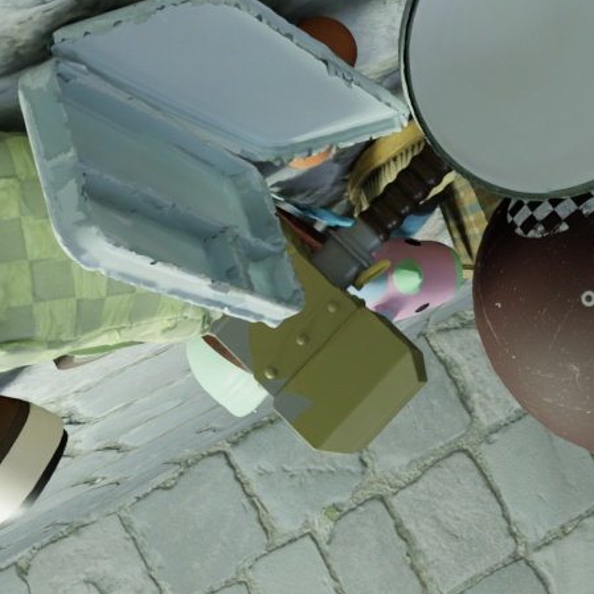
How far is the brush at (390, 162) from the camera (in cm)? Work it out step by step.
Edges: (418, 125), (347, 200)
Physical span across the view ≈ 8.0 cm
Span in pixels = sqrt((418 - 347)^2 + (200 - 125)^2) = 103 px
Focal length ≈ 1210 px
Depth = focal length * physical span / span in pixels = 1210 * 8.0 / 103 = 94.0 cm
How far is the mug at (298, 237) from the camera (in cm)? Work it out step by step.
Edges: (305, 219), (220, 356)
Physical span across the view ≈ 12.3 cm
Span in pixels = sqrt((305 - 220)^2 + (356 - 219)^2) = 161 px
Depth = focal length * physical span / span in pixels = 1210 * 12.3 / 161 = 92.4 cm
